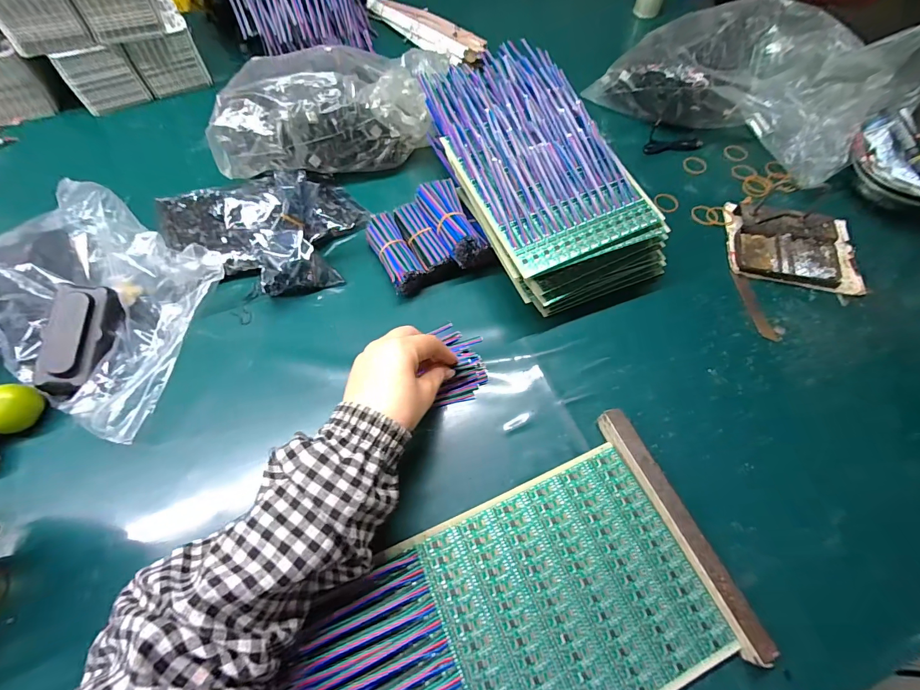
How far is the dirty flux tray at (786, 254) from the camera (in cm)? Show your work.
Edge pixels: (723, 206), (867, 292)
Real span ≈ 20.7 cm
Apparent span = √((867 - 723)² + (292 - 206)²) = 168 px
Focal length ≈ 390 px
Depth = focal length × real span / apparent span = 390 × 20.7 / 168 = 48.1 cm
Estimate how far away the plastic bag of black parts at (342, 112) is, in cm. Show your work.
Edge pixels: (206, 127), (430, 116)
Real span ≈ 29.9 cm
Apparent span = √((430 - 206)² + (127 - 116)²) = 224 px
Depth = focal length × real span / apparent span = 390 × 29.9 / 224 = 52.1 cm
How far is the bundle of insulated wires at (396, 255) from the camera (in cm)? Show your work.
Edge pixels: (373, 215), (418, 292)
Real span ≈ 10.5 cm
Apparent span = √((418 - 373)² + (292 - 215)²) = 89 px
Depth = focal length × real span / apparent span = 390 × 10.5 / 89 = 46.0 cm
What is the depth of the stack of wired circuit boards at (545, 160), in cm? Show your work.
Edge pixels: (484, 55), (622, 288)
Real span ≈ 31.7 cm
Apparent span = √((622 - 484)² + (288 - 55)²) = 271 px
Depth = focal length × real span / apparent span = 390 × 31.7 / 271 = 45.6 cm
